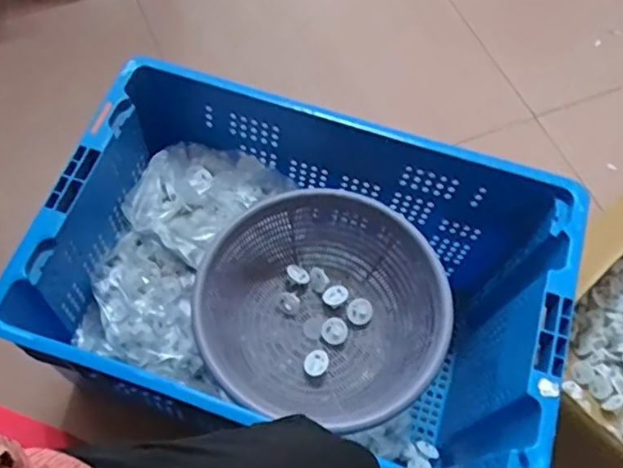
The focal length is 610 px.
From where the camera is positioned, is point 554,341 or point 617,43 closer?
point 554,341

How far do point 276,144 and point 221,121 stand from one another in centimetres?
8.1

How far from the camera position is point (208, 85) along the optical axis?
0.791 metres

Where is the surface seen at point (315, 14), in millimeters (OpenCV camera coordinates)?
(5, -475, 1377)

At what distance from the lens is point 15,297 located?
652mm

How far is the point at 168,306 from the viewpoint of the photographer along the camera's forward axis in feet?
2.576

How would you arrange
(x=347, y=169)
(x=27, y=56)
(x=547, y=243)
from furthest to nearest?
(x=27, y=56), (x=347, y=169), (x=547, y=243)

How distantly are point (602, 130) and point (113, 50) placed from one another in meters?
1.006

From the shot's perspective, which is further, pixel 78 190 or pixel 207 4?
pixel 207 4

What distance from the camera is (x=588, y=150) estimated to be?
1.172 metres

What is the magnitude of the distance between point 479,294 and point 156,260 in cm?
47.0

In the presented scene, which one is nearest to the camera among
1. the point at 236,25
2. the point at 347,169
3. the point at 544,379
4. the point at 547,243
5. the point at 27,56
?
the point at 544,379

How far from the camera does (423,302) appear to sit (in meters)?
0.843

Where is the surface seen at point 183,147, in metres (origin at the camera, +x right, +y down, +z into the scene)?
(-0.177, -0.118, 0.843)

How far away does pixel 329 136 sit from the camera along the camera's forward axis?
80.9cm

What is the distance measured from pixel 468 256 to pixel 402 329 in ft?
0.588

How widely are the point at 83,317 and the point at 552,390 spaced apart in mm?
567

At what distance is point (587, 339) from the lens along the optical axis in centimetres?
96.7

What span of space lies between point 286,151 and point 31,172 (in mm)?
882

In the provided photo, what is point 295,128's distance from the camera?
81.0cm

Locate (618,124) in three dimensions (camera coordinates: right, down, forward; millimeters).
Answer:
(562, -199, 1211)

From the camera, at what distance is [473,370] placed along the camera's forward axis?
32.61 inches

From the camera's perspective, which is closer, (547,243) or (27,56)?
(547,243)
